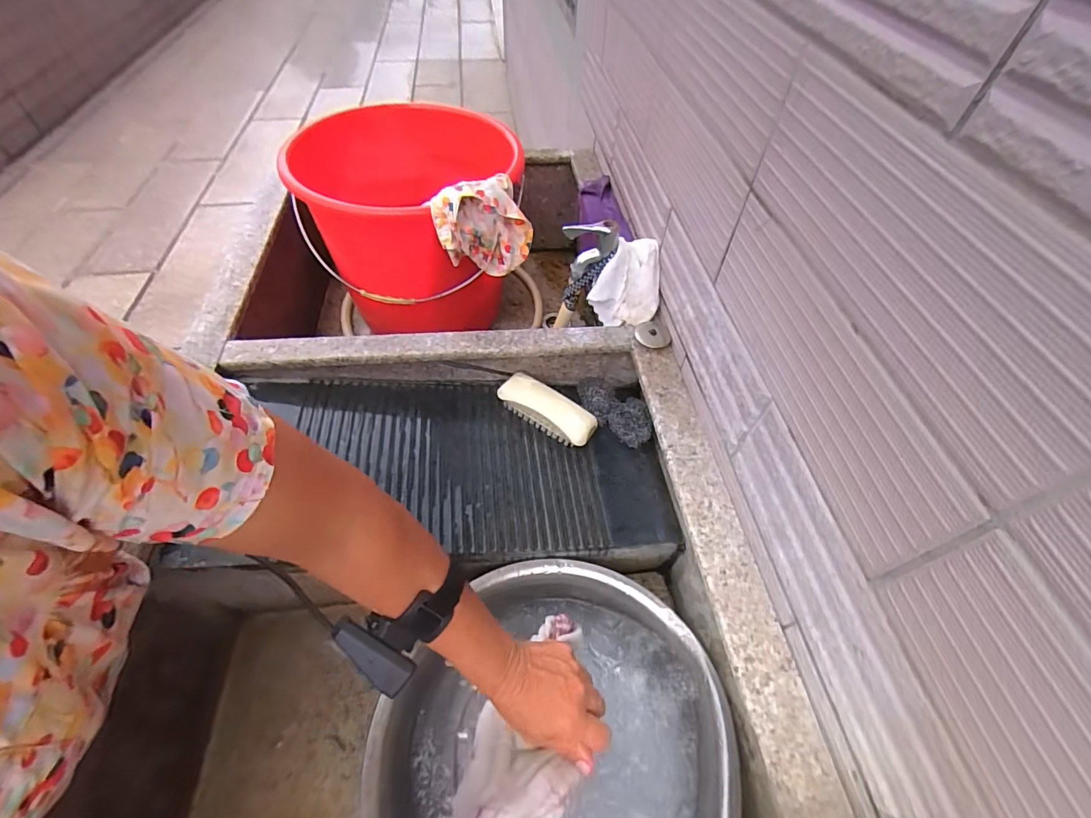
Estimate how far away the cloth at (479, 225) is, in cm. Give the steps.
Edge pixels: (461, 181), (505, 275)
Physical size across the line of sight ≈ 14.1 cm
Size in pixels = √((505 - 461)² + (275 - 181)²) = 104 px
Focal length ≈ 460 px
Depth = focal length × physical size / size in pixels = 460 × 14.1 / 104 = 62.4 cm
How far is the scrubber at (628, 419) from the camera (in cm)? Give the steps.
Edge pixels: (630, 397), (630, 448)
Physical size across the line of sight ≈ 6.9 cm
Size in pixels = 448 - 397 = 51 px
Depth = focal length × physical size / size in pixels = 460 × 6.9 / 51 = 62.2 cm
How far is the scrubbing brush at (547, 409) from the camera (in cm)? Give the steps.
Edge pixels: (502, 383), (590, 438)
Physical size across the line of sight ≈ 13.6 cm
Size in pixels = √((590 - 502)² + (438 - 383)²) = 104 px
Depth = focal length × physical size / size in pixels = 460 × 13.6 / 104 = 60.2 cm
